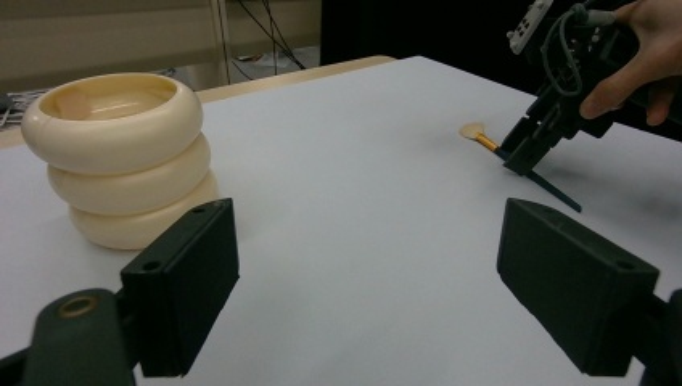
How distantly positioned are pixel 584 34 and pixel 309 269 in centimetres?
28.3

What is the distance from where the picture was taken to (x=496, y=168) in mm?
364

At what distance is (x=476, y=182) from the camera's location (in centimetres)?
34.0

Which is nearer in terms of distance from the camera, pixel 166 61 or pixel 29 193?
pixel 29 193

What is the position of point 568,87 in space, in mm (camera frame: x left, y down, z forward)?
(-191, -89, 291)

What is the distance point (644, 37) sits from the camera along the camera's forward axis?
0.255 metres

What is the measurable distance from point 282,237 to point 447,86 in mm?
408

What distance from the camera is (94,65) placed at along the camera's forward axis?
1.337 meters

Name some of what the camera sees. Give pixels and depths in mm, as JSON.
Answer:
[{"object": "bristles", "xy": [473, 129], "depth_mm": 430}]

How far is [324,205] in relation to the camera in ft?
0.985

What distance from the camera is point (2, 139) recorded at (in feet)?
1.302

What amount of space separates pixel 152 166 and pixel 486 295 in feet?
0.759

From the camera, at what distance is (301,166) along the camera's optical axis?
0.345 meters

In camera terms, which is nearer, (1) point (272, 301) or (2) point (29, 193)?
(1) point (272, 301)

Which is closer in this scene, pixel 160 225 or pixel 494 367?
pixel 494 367

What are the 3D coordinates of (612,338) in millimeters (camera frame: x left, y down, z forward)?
(-54, 29, 69)

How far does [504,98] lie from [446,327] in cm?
42.0

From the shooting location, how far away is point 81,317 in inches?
2.24
